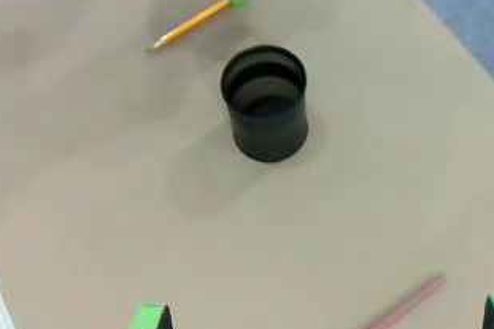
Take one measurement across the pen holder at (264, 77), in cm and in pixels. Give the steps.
Physical size: about 11.8 cm
Edges: (262, 46), (266, 161)
Size in pixels = sqrt((266 - 262)^2 + (161 - 46)^2) = 115 px
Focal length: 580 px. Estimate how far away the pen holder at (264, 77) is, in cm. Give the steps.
Distance from the camera = focal length * physical size / size in pixels = 580 * 11.8 / 115 = 59.5 cm
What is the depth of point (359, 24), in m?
0.685
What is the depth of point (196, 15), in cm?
69.2
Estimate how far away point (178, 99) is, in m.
0.641
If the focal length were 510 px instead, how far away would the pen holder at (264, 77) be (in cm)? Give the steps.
Distance from the camera = focal length * physical size / size in pixels = 510 * 11.8 / 115 = 52.3 cm
